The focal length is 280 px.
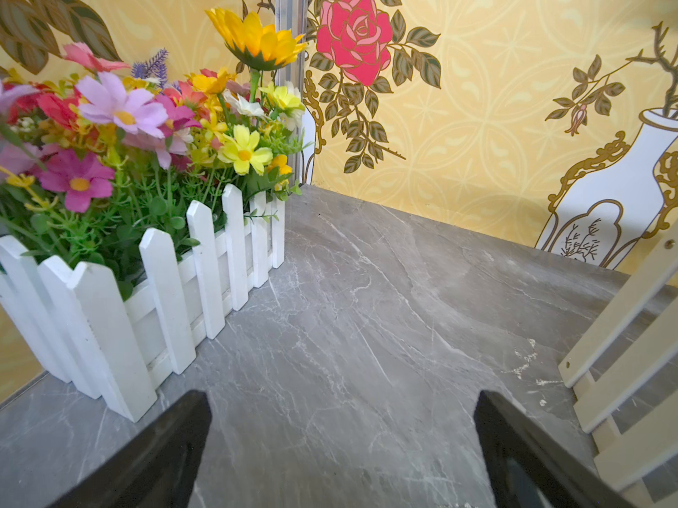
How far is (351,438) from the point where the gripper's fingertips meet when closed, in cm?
13.3

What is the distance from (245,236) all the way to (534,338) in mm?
314

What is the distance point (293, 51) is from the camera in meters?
0.202

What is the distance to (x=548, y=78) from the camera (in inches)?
15.44

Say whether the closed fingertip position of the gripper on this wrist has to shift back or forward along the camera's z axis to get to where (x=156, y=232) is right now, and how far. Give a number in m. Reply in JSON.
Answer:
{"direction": "forward", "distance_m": 0.066}

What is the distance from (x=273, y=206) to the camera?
0.949ft

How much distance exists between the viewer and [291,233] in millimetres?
409

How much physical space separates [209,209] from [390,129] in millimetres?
382

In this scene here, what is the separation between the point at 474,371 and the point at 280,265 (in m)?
0.231

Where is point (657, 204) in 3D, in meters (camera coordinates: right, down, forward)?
(0.472, -0.070, 0.421)

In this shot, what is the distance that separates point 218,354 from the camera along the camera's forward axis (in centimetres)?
24.2

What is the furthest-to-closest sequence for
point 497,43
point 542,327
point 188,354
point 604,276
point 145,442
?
point 604,276
point 497,43
point 542,327
point 188,354
point 145,442

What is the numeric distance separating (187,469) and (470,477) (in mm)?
189

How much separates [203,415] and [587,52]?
1.806 feet

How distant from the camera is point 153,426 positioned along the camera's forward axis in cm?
7.8

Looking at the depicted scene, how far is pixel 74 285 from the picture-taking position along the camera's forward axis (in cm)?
12.9

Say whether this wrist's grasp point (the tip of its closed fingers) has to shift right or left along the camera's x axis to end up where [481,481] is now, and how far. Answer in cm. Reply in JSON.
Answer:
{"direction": "right", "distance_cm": 9.6}

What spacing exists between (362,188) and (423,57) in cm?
22.1

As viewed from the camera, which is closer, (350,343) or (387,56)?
(350,343)

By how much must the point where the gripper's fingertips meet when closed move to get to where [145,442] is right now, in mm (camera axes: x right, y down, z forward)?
(-50, -2, -22)

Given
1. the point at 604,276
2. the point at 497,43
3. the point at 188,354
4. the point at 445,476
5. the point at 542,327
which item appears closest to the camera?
the point at 445,476

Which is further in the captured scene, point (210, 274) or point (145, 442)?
point (210, 274)

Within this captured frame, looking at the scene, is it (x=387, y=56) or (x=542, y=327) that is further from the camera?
(x=387, y=56)

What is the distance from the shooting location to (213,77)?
21.4cm

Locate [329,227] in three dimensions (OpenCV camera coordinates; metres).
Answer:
(-0.016, -0.040, 0.438)

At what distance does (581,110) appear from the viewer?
1.304 feet

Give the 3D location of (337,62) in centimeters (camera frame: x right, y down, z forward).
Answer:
(-0.3, -30.0, 46.5)
